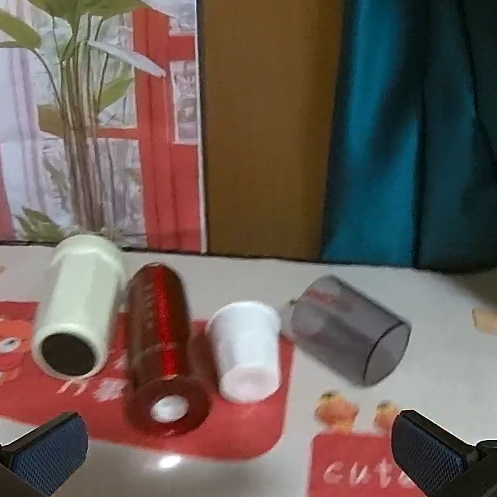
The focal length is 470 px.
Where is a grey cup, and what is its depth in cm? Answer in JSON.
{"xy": [349, 330], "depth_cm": 40.6}
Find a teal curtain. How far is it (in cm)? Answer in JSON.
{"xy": [481, 86], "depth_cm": 38.4}
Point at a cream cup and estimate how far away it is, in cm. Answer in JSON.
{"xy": [76, 305], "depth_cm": 39.5}
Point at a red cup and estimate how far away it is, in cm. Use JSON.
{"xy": [164, 351], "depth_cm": 36.0}
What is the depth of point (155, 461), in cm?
33.7
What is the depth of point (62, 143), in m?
0.764
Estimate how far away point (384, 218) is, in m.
0.564
